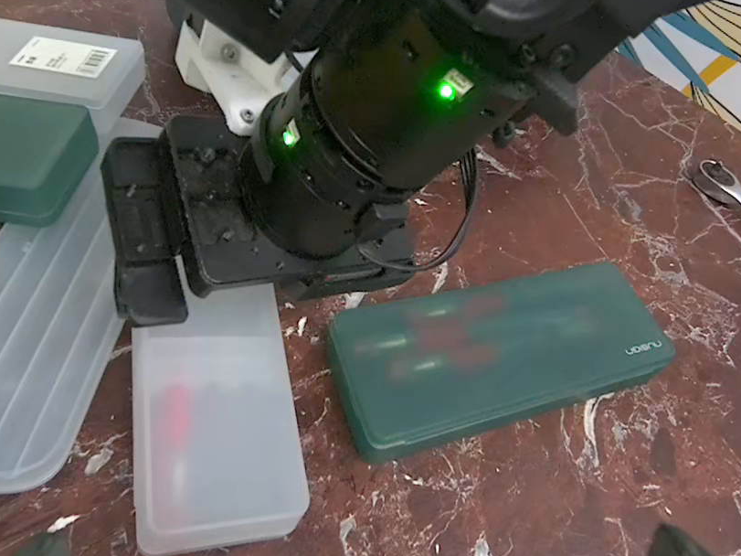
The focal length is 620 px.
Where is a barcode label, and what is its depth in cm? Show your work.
Location: (59, 56)
Edges: (21, 49), (109, 64)
Apparent size = sqrt((109 - 21)^2 + (64 - 49)^2) = 89 px
True size ≈ 5.9 cm
Depth = focal length * true size / apparent size = 620 * 5.9 / 89 = 41.1 cm
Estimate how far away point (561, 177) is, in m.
0.494
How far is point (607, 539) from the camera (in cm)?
30.4
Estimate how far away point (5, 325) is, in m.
0.296
